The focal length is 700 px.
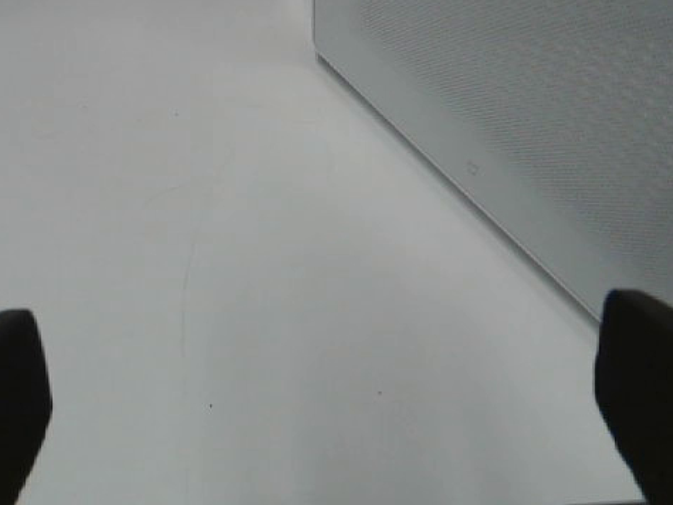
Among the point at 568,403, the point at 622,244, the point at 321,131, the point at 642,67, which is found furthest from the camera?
the point at 321,131

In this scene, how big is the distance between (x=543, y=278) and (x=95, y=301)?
27.1cm

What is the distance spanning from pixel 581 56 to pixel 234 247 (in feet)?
0.765

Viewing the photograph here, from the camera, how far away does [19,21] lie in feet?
1.865

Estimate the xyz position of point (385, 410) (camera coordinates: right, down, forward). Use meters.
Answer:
(0.026, 0.084, 0.387)

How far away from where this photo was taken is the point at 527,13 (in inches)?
13.26

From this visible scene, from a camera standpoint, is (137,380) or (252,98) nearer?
(137,380)

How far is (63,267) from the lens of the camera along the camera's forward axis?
1.423 ft

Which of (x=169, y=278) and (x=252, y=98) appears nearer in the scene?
(x=169, y=278)

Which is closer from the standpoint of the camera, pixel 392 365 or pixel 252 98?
pixel 392 365

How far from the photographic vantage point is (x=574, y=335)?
41.5 cm

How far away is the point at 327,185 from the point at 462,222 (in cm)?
9.3

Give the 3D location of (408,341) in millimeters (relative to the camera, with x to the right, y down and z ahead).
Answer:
(41, 51, 410)

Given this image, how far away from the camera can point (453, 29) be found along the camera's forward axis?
0.388 metres

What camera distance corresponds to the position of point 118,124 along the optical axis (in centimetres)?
50.3

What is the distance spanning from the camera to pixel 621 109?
1.047ft

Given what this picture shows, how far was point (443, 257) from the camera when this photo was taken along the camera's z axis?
443 millimetres

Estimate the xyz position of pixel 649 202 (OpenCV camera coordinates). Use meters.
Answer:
(0.147, -0.024, 0.333)

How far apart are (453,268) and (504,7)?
0.162 metres

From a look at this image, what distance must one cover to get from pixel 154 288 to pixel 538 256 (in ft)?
0.769

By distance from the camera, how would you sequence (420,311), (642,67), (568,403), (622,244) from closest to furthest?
(642,67)
(622,244)
(568,403)
(420,311)

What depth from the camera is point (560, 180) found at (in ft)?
1.241

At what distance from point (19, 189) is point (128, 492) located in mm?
223
